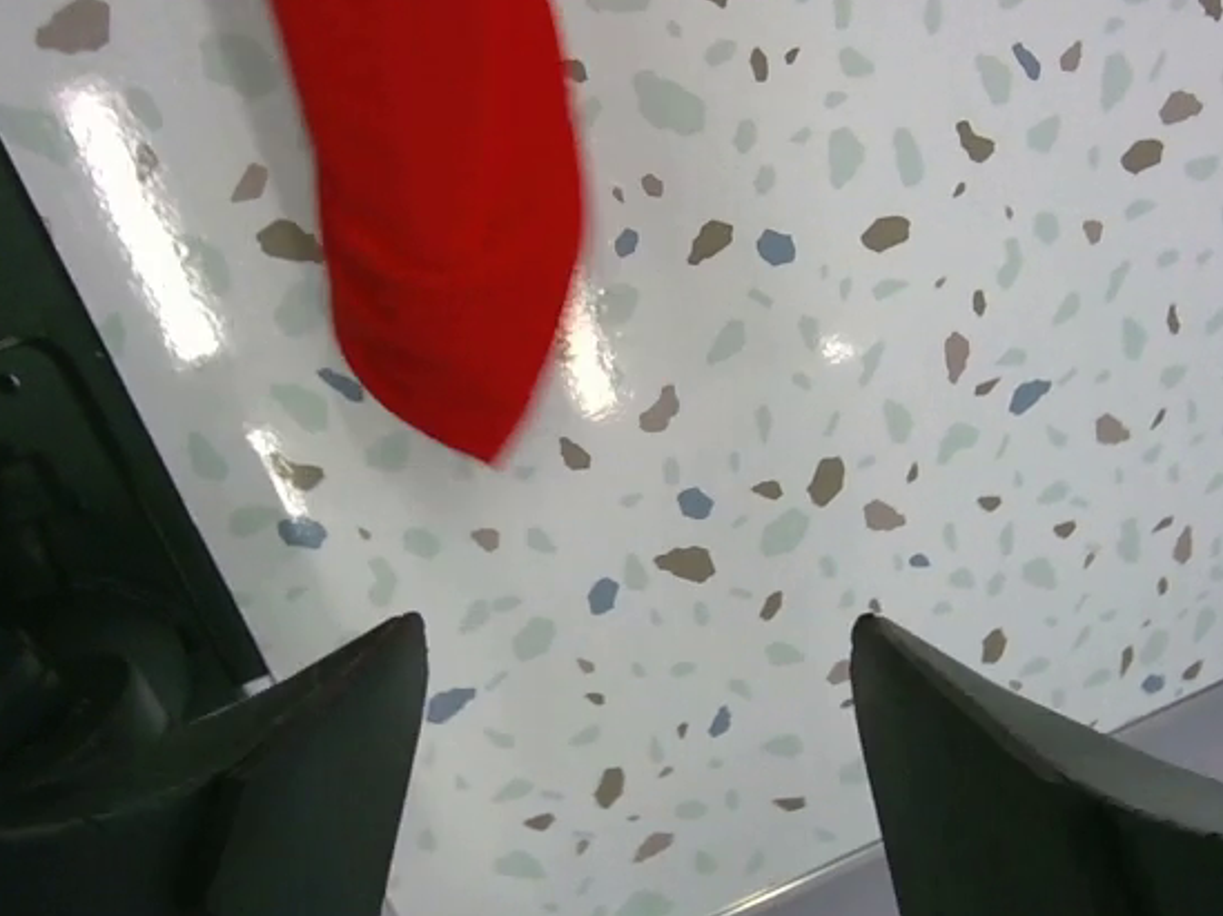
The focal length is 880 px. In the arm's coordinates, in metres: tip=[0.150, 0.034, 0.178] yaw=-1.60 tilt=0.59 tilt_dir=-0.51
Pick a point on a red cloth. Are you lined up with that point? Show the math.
Red cloth: at (431, 83)
Spot straight below the gripper: (495, 416)
Gap right in the image ≈ -0.013 m
Gap up in the image ≈ 0.105 m
Image right, in the arm's axes = (cos(yaw), sin(yaw)) = (cos(-1.60), sin(-1.60)) = (-0.029, -1.000)
Image up, in the arm's axes = (-sin(yaw), cos(yaw)) = (1.000, -0.029)
Move = gap right × image right + gap up × image up = -0.013 × (-0.029, -1.000) + 0.105 × (1.000, -0.029) = (0.105, 0.010) m
Goal = tip + move = (0.150, 0.034) + (0.105, 0.010) = (0.255, 0.044) m
Distance to move = √(0.105² + 0.010²) = 0.105 m
Lined up (within 0.02 m)? 0.105 ≥ 0.02, so no
